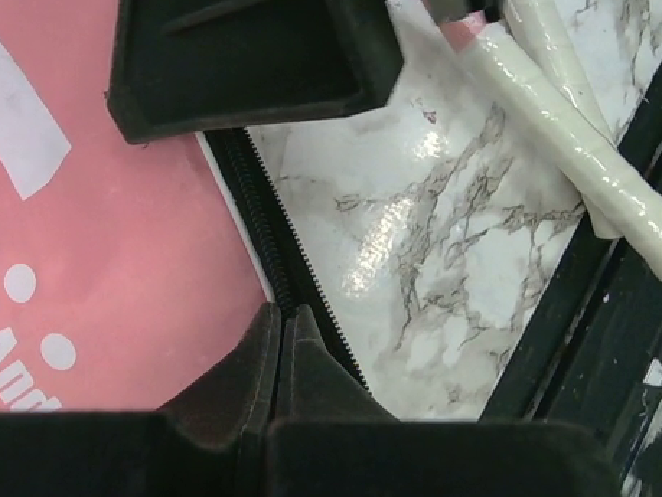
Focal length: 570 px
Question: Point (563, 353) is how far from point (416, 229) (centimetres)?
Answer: 11.5 centimetres

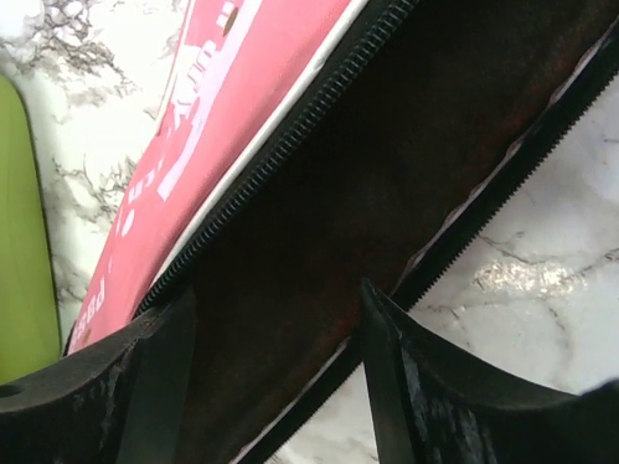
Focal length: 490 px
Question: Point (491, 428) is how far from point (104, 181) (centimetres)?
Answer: 38.4 centimetres

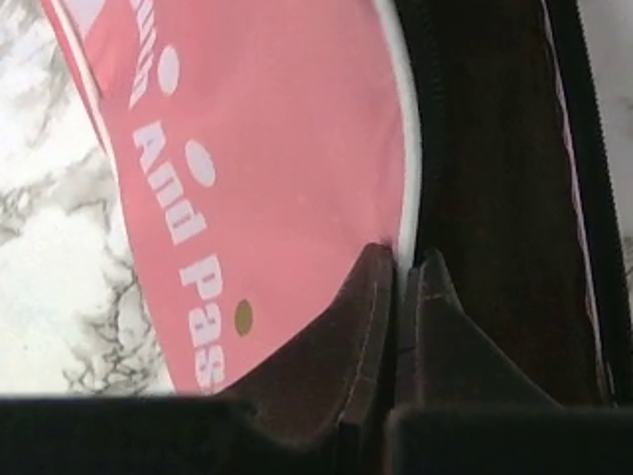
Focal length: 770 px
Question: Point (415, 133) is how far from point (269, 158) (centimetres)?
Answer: 4.3 centimetres

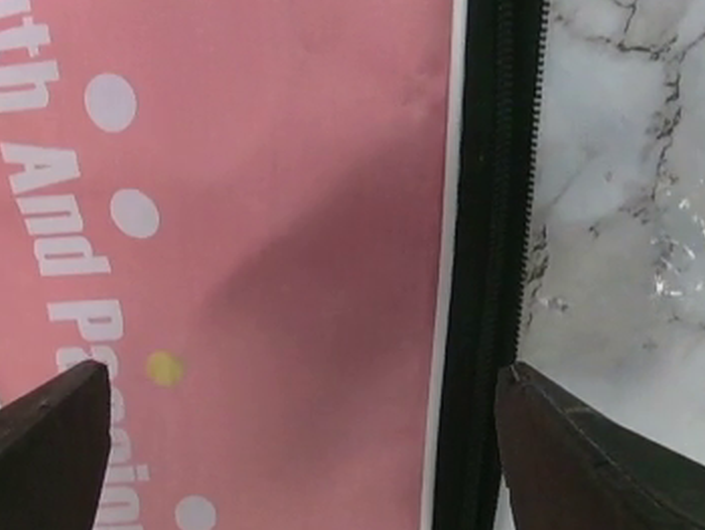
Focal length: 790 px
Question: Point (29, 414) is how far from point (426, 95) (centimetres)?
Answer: 9.3 centimetres

